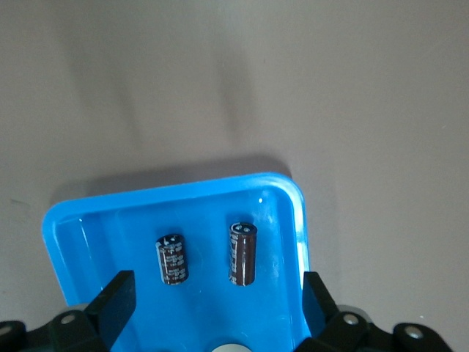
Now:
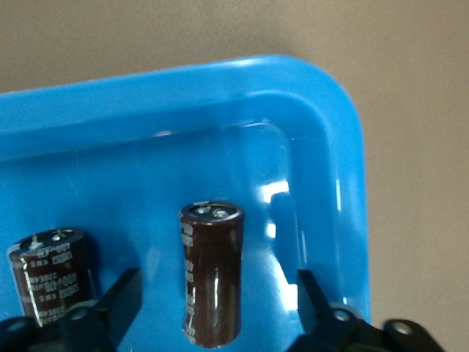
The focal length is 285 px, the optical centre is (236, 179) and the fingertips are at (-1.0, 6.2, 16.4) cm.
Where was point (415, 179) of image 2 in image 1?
[335, 209]
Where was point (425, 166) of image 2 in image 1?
[339, 203]
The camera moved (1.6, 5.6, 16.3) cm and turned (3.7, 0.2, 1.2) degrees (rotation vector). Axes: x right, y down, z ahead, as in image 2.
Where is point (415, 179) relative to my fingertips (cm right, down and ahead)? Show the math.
Same point in image 1: (335, 209)
Lens distortion: small
Without the rotation = (335, 209) rotated by (-3.7, -0.2, -1.2) degrees = (336, 226)
Disparity in x = 336 - 415 = -79 px
Pixels from centre = 336 - 236 = 100 px
Depth = (focal length × move right - pixels from centre × move ahead) / disparity = (285 × 1.6 - 100 × 16.3) / (-79) = (456 - 1630) / (-79) = -1174 / (-79) = 14.9 cm
Right of the camera = (x - centre x) × depth / focal length = (415 - 236) × 14.9 / 285 = 9.4 cm
Down from the camera = (y - centre y) × depth / focal length = (179 - 179) × 14.9 / 285 = 0.0 cm
From the fingertips = (right, down, depth) - fingertips = (9.4, 0.0, 14.9) - (-1.0, 6.2, 16.4) = (10.4, -6.2, -1.5) cm
If I closed now, would that point be between the fingertips? no
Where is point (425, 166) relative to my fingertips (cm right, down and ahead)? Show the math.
Same point in image 1: (339, 203)
Lens distortion: small
Without the rotation = (339, 203) rotated by (-3.7, -0.2, -1.2) degrees = (339, 219)
Disparity in x = 339 - 425 = -86 px
Pixels from centre = 339 - 236 = 103 px
Depth = (focal length × move right - pixels from centre × move ahead) / disparity = (285 × 1.6 - 103 × 16.3) / (-86) = (456 - 1678.9) / (-86) = -1222.9 / (-86) = 14.2 cm
Right of the camera = (x - centre x) × depth / focal length = (425 - 236) × 14.2 / 285 = 9.4 cm
Down from the camera = (y - centre y) × depth / focal length = (166 - 179) × 14.2 / 285 = -0.6 cm
From the fingertips = (right, down, depth) - fingertips = (9.4, -0.6, 14.2) - (-1.0, 6.2, 16.4) = (10.4, -6.8, -2.2) cm
If I closed now, would that point be between the fingertips? no
